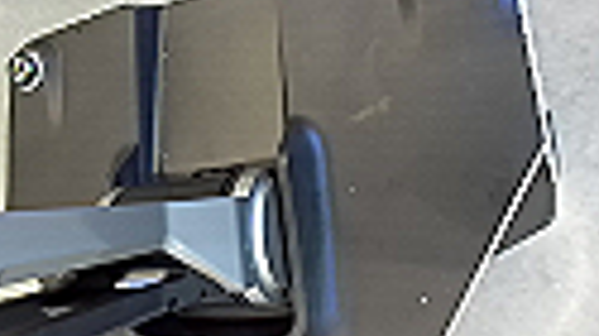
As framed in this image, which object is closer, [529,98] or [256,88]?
[529,98]

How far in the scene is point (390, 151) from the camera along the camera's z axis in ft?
1.332

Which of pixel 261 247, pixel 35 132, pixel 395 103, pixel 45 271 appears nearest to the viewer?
pixel 45 271

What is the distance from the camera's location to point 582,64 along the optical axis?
59.8 cm

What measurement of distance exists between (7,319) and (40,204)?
1.223ft

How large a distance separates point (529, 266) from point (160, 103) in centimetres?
55.4

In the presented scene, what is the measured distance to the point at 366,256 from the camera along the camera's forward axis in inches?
15.80

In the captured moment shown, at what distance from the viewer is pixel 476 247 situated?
37.6 centimetres

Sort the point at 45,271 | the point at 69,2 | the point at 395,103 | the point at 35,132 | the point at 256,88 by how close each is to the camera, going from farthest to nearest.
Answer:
1. the point at 69,2
2. the point at 35,132
3. the point at 256,88
4. the point at 395,103
5. the point at 45,271

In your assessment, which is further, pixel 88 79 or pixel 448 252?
pixel 88 79

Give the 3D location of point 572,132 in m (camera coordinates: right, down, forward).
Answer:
(0.373, -0.049, 0.602)

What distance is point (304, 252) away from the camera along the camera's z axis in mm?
408

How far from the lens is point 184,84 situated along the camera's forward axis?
1.790ft

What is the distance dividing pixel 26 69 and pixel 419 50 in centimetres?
50.5

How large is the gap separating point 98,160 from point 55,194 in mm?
84

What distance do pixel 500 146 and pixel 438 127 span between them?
0.178ft

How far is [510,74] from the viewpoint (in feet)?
1.263

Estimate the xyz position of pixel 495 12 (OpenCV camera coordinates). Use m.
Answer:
(0.175, -0.140, 0.390)

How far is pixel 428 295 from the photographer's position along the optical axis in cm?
38.3

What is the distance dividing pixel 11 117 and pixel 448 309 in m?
0.600

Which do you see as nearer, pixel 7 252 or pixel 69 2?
pixel 7 252

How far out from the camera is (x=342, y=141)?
41.9cm

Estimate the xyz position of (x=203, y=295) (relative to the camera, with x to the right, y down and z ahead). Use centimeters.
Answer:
(-7.4, 9.8, 33.3)
